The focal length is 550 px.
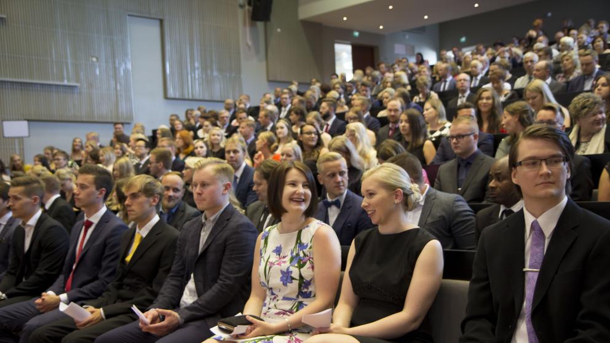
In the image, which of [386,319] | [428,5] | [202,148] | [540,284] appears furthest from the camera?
[428,5]

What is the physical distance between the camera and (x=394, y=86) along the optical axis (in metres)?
9.26

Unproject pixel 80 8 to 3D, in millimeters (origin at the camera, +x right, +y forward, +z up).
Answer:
(-4896, 11984, 3556)

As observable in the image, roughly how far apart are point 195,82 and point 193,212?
10.3 m

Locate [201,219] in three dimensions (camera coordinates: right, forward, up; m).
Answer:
(-0.60, 3.16, -0.27)

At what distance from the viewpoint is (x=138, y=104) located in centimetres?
1297

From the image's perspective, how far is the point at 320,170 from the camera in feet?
11.0

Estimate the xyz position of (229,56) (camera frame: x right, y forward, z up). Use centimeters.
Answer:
(-203, 1468, 306)

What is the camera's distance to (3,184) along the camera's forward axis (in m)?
4.71

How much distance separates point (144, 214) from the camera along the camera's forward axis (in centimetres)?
341

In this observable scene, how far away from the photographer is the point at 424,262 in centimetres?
212

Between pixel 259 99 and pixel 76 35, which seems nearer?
pixel 76 35

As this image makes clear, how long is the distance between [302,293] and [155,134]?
911 centimetres

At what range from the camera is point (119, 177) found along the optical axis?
5234 mm

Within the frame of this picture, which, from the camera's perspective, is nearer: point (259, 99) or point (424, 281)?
point (424, 281)

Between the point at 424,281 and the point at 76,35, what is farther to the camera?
the point at 76,35

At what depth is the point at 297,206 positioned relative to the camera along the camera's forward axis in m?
2.62

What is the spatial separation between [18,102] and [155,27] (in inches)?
147

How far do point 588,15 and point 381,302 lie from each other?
1697 centimetres

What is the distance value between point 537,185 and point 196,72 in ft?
42.3

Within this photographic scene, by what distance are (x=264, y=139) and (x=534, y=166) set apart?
434 centimetres

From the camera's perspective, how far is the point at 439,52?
20547 mm

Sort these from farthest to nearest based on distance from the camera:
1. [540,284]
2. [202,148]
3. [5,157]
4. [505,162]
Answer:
1. [5,157]
2. [202,148]
3. [505,162]
4. [540,284]
